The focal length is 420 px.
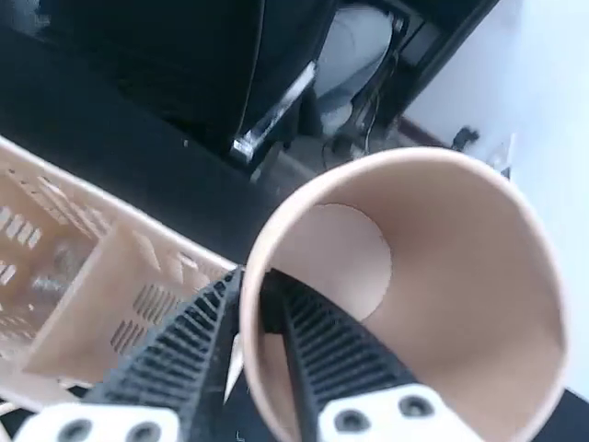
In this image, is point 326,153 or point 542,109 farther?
point 326,153

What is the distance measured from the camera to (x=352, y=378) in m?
0.089

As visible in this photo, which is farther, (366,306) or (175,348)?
(366,306)

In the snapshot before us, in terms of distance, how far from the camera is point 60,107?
365 millimetres

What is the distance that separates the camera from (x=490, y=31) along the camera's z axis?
138.9cm

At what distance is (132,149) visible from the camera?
0.374 metres

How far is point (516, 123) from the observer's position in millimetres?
1418

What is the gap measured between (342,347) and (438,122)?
1.744 meters

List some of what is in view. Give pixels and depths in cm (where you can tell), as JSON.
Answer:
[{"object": "paper cup", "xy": [432, 266], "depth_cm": 16.6}, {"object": "light floor", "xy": [351, 55]}]

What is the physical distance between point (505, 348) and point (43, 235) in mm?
292

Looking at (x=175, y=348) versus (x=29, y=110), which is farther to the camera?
(x=29, y=110)

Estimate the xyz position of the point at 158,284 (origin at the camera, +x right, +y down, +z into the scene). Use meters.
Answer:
(-0.098, 0.050, 0.311)

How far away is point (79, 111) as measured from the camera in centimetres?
37.0

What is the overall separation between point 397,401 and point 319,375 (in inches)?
0.68

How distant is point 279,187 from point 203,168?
1.046 meters

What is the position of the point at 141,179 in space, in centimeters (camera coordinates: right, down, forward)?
(-13.0, -3.3, 36.4)

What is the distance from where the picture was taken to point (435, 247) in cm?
16.0

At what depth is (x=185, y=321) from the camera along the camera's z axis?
0.349ft
